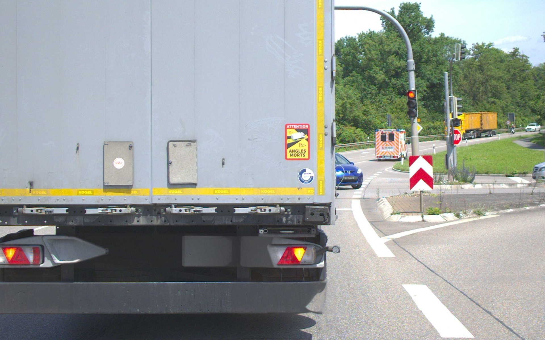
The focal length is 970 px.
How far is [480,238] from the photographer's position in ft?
54.8

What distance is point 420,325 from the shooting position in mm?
8383

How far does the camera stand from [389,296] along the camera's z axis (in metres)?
10.1

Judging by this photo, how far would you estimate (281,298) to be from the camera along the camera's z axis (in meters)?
6.77

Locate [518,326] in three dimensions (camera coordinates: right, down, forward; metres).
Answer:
(2.17, 1.39, 8.52)

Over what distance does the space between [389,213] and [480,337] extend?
15.2 m

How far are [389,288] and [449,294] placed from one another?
709mm

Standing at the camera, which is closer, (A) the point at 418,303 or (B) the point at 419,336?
(B) the point at 419,336

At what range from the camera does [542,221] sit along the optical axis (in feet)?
66.0

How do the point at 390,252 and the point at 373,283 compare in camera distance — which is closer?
the point at 373,283

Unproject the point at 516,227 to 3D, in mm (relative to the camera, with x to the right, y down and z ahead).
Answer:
(4740, 1173, 18736)

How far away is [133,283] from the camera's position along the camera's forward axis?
788cm

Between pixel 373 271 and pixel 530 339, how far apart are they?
4510mm

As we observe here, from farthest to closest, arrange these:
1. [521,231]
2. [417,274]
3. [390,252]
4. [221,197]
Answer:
[521,231] → [390,252] → [417,274] → [221,197]

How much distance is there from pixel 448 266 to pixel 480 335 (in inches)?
191

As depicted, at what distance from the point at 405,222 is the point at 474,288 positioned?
9792mm

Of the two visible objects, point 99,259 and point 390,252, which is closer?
point 99,259

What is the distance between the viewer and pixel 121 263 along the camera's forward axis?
6876 mm

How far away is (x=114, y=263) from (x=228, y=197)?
97 cm

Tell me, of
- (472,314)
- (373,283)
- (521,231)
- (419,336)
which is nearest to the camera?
(419,336)

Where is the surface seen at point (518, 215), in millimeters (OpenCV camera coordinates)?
(5544, 1098, 21770)

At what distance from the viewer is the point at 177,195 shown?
6664 mm

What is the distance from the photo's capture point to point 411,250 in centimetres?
1501
